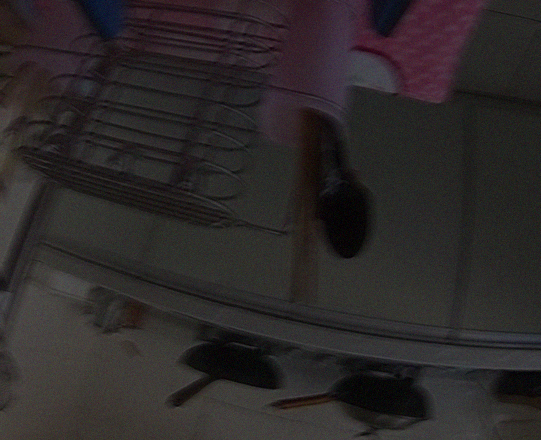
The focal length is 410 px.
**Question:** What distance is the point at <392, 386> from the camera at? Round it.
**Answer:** roughly 43 inches

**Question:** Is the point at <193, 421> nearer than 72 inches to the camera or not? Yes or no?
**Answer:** yes

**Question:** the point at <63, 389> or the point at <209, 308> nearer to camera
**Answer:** the point at <209, 308>

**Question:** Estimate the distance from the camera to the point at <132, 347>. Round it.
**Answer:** roughly 56 inches

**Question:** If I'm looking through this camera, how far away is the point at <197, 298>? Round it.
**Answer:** roughly 39 inches

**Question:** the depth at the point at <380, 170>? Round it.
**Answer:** roughly 41 inches

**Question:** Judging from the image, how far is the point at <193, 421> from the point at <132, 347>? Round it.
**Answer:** roughly 15 inches

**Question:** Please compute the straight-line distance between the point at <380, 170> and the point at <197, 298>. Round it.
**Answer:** roughly 22 inches

